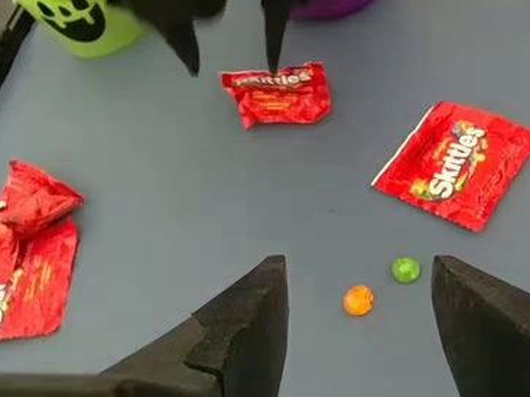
(1) Suppose another picture is butted against this photo's left edge. Is the lime green basket at <94, 28> nearer that shared border than the opposite edge?
1. no 2. yes
Solution: 2
(2) If the wrist turned the camera away from the lime green basket at <94, 28>, would it be turning left or right?
1. left 2. right
Solution: 2
